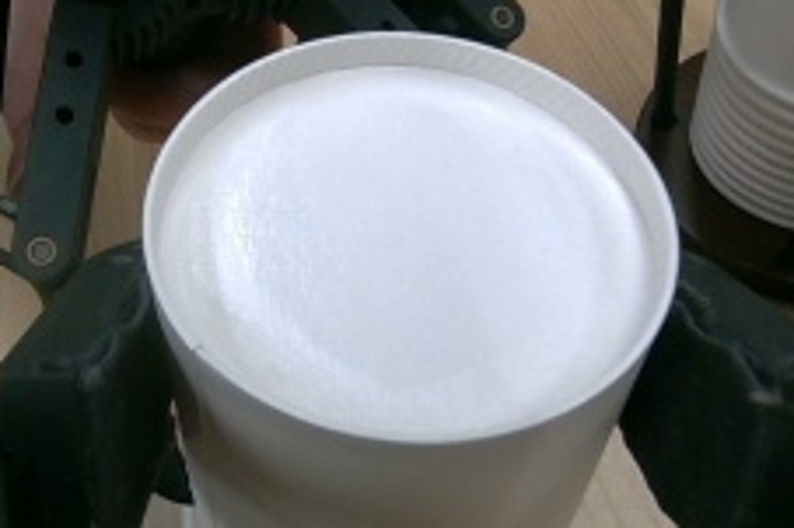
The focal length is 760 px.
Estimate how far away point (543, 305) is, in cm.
7.8
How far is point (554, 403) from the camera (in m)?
0.070
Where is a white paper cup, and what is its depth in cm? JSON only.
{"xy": [414, 239], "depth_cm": 8.2}
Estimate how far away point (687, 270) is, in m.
0.087
